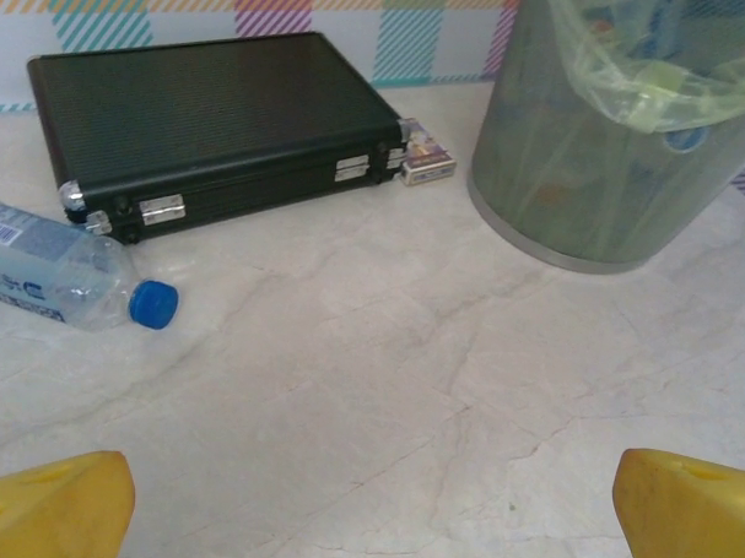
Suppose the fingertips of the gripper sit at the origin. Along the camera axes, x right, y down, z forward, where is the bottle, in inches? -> (-7.5, -1.9, 8.4)
